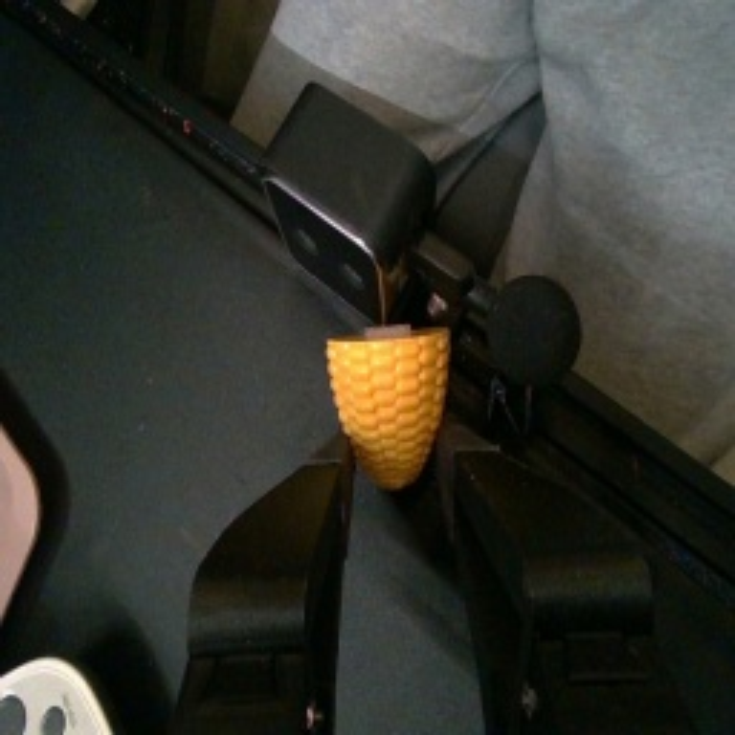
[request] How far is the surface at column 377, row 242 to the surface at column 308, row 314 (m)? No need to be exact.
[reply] 0.06
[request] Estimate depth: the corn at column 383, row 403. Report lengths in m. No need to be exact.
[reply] 0.12
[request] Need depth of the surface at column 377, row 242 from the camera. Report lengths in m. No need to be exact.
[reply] 0.12
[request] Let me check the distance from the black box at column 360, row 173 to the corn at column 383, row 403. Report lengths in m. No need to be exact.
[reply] 0.05
